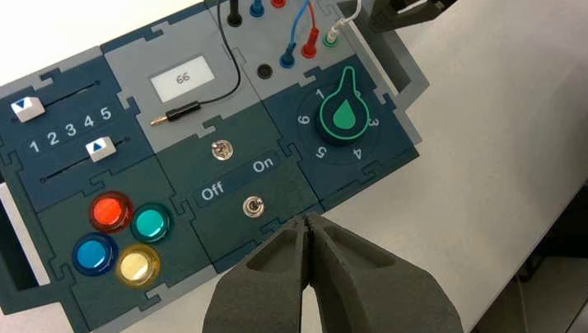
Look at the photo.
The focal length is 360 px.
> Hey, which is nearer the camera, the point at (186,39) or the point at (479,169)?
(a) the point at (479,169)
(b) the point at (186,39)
b
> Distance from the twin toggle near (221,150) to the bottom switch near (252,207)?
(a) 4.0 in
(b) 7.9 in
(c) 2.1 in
c
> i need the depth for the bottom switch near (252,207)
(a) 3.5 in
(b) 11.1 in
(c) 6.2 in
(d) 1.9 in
b
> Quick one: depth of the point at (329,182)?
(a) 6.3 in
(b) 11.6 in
b
